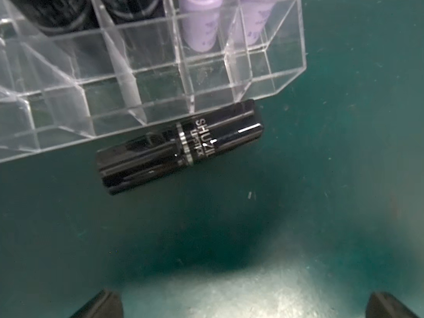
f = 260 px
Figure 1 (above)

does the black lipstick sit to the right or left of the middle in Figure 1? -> left
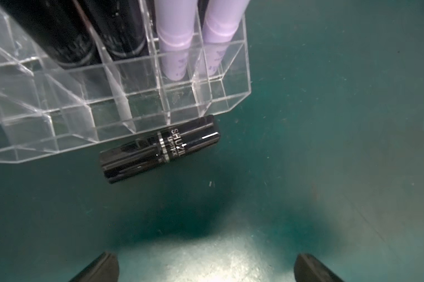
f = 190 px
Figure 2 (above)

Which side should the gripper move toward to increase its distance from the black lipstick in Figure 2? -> right
